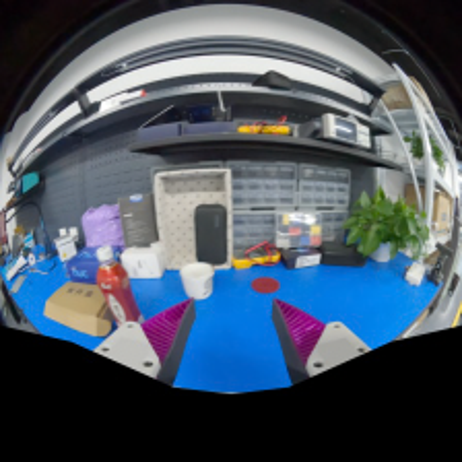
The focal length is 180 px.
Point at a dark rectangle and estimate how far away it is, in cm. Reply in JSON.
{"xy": [211, 232], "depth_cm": 61.1}
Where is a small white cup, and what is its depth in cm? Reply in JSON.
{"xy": [196, 279], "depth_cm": 44.5}
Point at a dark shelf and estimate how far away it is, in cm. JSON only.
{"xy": [258, 141], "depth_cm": 50.7}
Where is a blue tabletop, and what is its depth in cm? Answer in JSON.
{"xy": [248, 331], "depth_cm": 36.3}
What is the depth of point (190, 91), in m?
0.49
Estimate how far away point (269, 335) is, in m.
0.35
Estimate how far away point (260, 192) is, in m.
0.68
